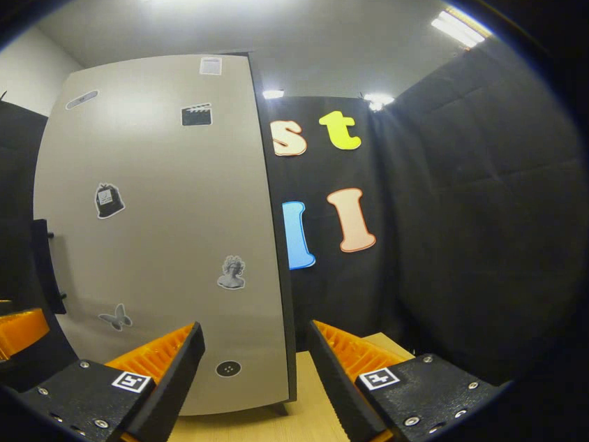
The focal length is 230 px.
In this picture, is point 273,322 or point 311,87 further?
point 311,87

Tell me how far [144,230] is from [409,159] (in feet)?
3.236

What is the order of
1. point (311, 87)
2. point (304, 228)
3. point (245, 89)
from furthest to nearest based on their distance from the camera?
point (311, 87), point (304, 228), point (245, 89)

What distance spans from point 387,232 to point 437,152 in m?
0.430

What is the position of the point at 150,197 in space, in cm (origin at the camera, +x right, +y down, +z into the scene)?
(-15.5, -3.0, 20.5)

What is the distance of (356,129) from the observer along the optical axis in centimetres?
97.2

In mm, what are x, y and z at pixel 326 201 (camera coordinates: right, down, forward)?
(128, -86, 865)

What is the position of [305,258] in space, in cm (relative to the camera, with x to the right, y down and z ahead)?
(4.1, 14.8, 78.5)

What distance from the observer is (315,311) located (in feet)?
2.513

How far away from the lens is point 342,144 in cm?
93.7

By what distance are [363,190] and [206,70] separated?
0.784 metres

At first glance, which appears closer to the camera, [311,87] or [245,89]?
[245,89]

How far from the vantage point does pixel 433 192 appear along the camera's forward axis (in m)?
0.761

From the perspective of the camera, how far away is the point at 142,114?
202 mm

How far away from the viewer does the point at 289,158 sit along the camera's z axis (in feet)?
2.868

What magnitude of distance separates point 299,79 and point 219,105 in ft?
3.365

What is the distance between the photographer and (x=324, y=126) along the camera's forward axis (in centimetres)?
94.3

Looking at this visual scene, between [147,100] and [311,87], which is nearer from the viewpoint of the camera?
[147,100]

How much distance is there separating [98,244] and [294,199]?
71.2cm

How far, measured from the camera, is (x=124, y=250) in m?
0.188

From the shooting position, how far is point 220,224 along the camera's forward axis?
0.236 metres

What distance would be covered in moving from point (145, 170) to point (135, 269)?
12.7cm

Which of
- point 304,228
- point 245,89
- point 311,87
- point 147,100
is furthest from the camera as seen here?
point 311,87
